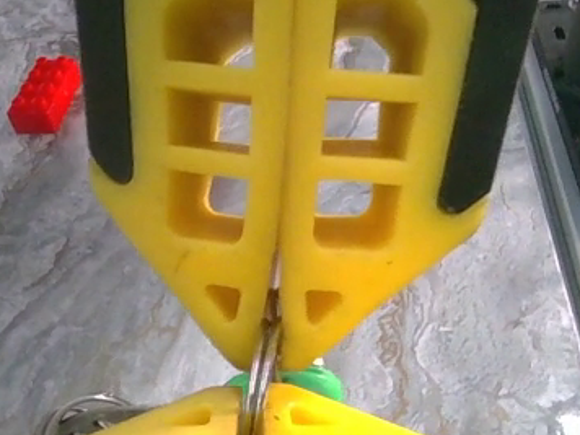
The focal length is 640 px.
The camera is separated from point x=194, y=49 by 79 mm.
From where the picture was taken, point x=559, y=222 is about 354 mm away.
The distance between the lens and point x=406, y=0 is 70 mm.
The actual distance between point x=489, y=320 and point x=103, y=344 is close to 190 mm.
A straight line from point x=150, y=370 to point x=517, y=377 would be 169 mm long.
